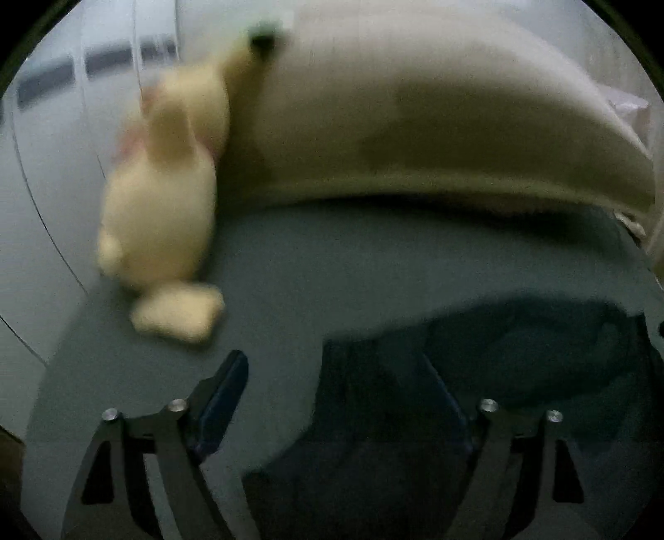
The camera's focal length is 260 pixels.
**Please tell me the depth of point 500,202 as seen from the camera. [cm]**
35.5

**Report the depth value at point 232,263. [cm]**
32.2

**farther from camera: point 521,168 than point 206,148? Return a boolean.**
True

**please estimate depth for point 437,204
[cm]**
41.1

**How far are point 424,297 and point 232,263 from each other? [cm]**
24.6

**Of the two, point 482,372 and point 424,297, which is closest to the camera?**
point 482,372

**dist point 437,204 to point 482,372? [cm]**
32.1

